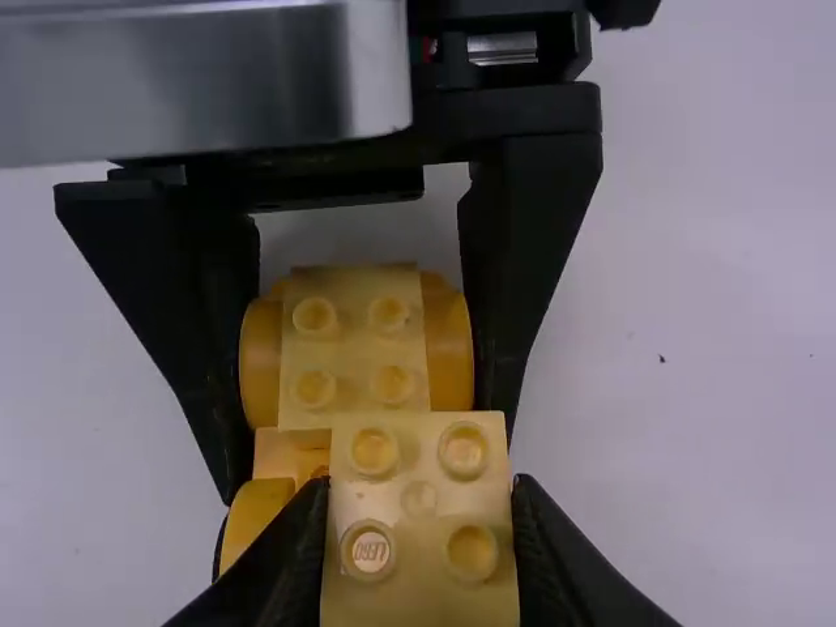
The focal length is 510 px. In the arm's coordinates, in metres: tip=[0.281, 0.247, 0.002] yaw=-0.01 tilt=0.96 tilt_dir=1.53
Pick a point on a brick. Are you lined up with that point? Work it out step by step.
Brick: at (418, 503)
Going straight down, the gripper lands at: (423, 507)
Gap right in the image ~ -0.001 m
Gap up in the image ~ -0.001 m
Image right, in the arm's axes = (cos(yaw), sin(yaw)) = (cos(-0.01), sin(-0.01)) = (1.000, -0.010)
Image up, in the arm's axes = (-sin(yaw), cos(yaw)) = (0.010, 1.000)
Move = gap right * image right + gap up * image up = -0.001 * (1.000, -0.010) + (-0.001) * (0.010, 1.000) = (-0.001, -0.001) m
Target = tip + move = (0.281, 0.247) + (-0.001, -0.001) = (0.280, 0.246) m
Length of the move = sqrt((-0.001)**2 + (-0.001)**2) = 0.001 m
Lined up (within 0.02 m)? 0.001 < 0.02, so yes
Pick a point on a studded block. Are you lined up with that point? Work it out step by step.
Studded block: at (354, 344)
Going straight down, the gripper lands at: (423, 507)
Gap right in the image ~ -0.014 m
Gap up in the image ~ 0.034 m
Image right, in the arm's axes = (cos(yaw), sin(yaw)) = (cos(-0.01), sin(-0.01)) = (1.000, -0.010)
Image up, in the arm's axes = (-sin(yaw), cos(yaw)) = (0.010, 1.000)
Move = gap right * image right + gap up * image up = -0.014 * (1.000, -0.010) + 0.034 * (0.010, 1.000) = (-0.014, 0.034) m
Target = tip + move = (0.281, 0.247) + (-0.014, 0.034) = (0.267, 0.281) m
Length of the move = sqrt((-0.014)**2 + 0.034**2) = 0.037 m
Lined up (within 0.02 m)? 0.037 >= 0.02, so no
